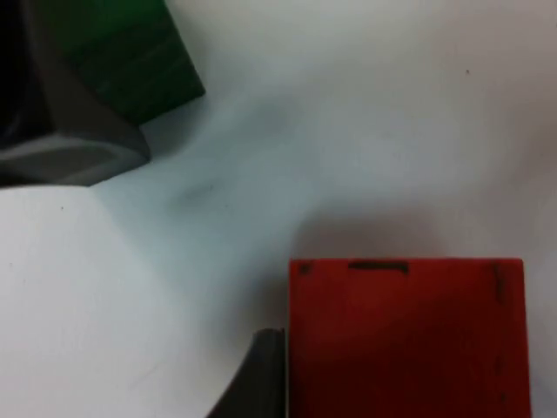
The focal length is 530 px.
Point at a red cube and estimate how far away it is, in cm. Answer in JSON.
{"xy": [406, 340], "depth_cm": 10.1}
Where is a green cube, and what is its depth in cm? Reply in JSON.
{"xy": [131, 62], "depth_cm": 12.6}
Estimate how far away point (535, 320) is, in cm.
15.3
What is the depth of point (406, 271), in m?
0.10
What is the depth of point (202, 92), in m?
0.16
